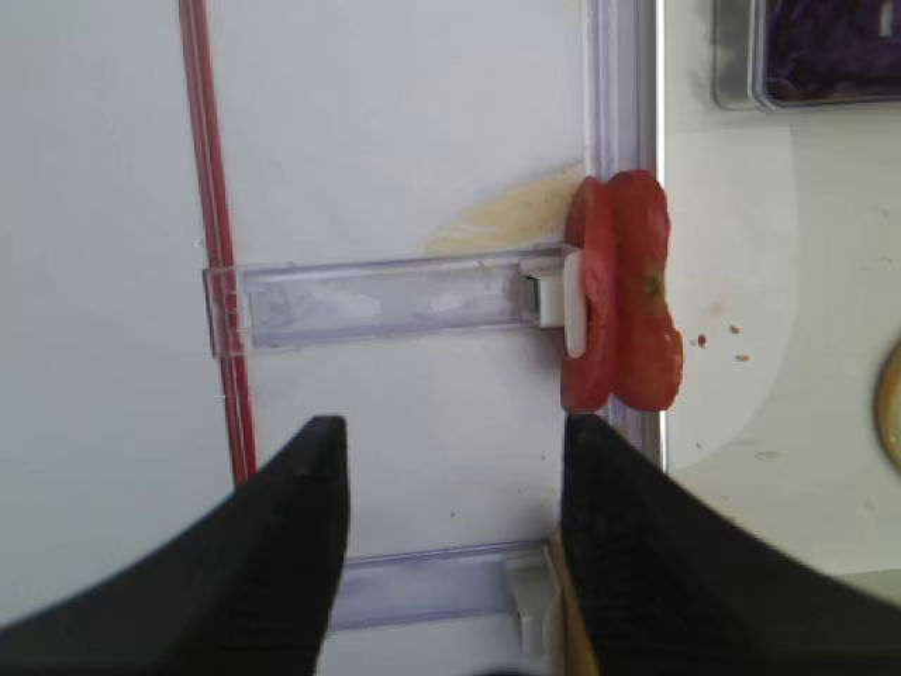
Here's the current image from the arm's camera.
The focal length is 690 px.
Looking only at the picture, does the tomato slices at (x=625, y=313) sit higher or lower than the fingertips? In the picture, the tomato slices at (x=625, y=313) appears higher than the fingertips.
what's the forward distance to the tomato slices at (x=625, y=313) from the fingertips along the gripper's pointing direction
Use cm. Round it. Estimated 13 cm.
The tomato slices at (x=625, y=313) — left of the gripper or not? no
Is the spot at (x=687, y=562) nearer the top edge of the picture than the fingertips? No.
